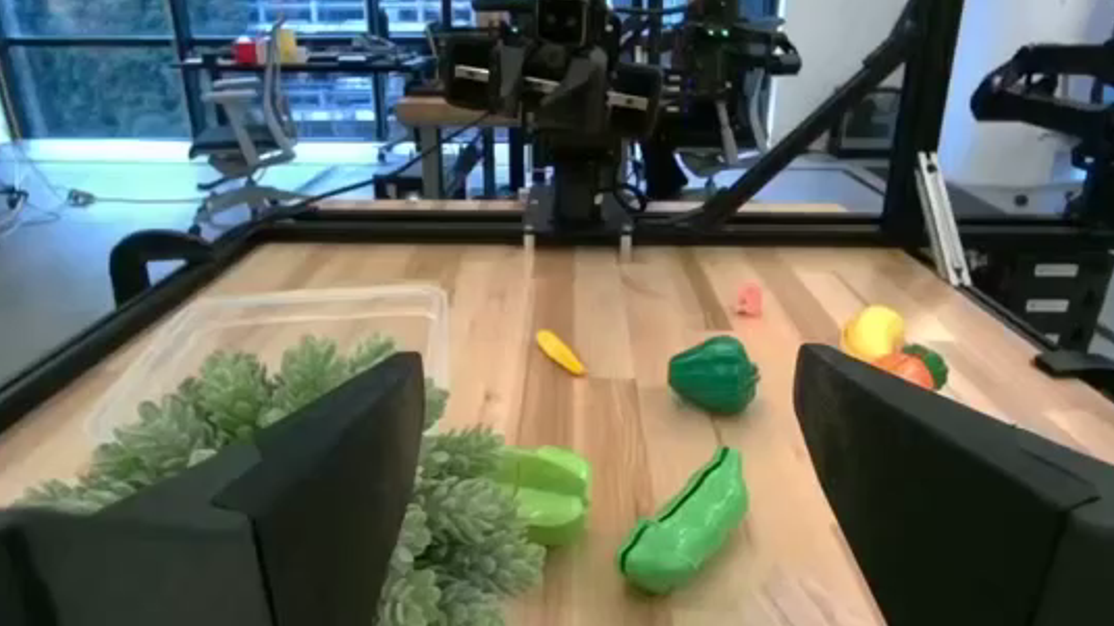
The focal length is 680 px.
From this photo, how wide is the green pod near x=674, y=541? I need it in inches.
About 1.1 in, judging by the image.
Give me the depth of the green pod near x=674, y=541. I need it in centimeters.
I'd estimate 29.7 cm.
